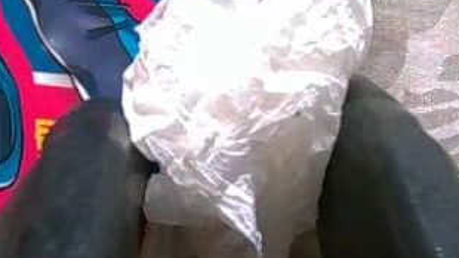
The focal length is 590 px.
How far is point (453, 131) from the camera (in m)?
0.090
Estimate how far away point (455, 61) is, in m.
0.093
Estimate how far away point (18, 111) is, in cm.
11.2
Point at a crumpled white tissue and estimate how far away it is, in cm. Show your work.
Position in the image: (242, 95)
Opposite edges: (125, 85), (332, 146)
Apparent size = √((332 - 125)² + (146 - 85)²) = 216 px
Actual size ≈ 3.0 cm
Depth = focal length · actual size / apparent size = 590 · 3.0 / 216 = 8.2 cm
